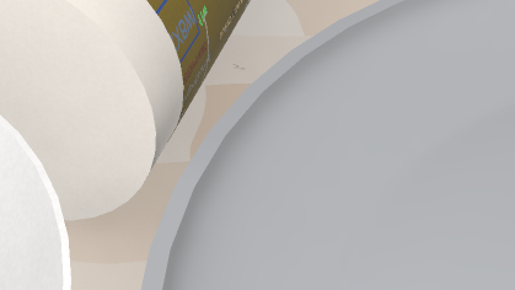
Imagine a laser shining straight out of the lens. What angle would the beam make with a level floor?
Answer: about 40°
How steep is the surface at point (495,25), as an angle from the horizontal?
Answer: about 24°
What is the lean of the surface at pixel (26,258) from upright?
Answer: about 35°
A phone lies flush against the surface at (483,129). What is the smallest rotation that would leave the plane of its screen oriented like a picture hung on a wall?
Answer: about 90°
